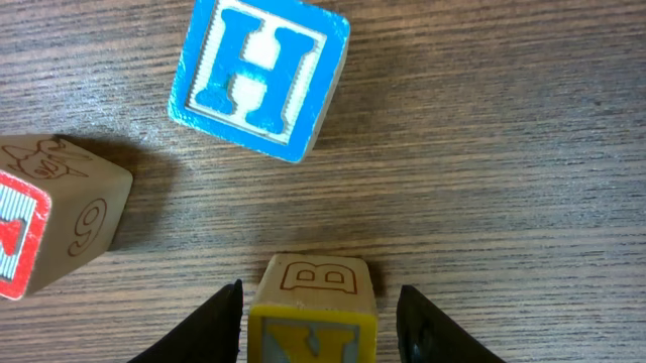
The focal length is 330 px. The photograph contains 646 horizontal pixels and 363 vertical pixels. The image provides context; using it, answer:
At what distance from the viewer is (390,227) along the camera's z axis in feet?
0.34

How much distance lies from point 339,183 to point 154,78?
0.212ft

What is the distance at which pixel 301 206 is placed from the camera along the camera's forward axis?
10.3cm

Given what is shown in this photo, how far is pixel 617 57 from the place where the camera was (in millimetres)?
92

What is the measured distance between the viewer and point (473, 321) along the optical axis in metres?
0.11

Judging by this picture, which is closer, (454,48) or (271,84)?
(271,84)

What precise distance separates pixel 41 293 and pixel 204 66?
0.11m

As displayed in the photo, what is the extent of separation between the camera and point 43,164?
8.3cm

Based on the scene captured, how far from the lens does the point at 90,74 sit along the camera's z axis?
0.10 meters

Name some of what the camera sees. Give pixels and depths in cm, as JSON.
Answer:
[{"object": "red-faced cube", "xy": [40, 216], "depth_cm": 7.5}, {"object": "yellow-topped cube", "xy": [314, 307], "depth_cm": 7.9}]

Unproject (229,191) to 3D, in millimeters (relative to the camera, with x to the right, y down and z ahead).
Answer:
(-29, 3, 104)

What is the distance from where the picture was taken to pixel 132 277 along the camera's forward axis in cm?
11.0

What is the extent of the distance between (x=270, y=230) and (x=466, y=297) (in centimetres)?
6.7

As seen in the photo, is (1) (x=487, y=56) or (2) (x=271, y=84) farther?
(1) (x=487, y=56)

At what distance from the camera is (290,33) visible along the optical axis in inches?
2.60

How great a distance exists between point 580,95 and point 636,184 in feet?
0.11

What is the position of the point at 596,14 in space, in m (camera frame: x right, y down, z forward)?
(0.077, -0.046, 0.090)
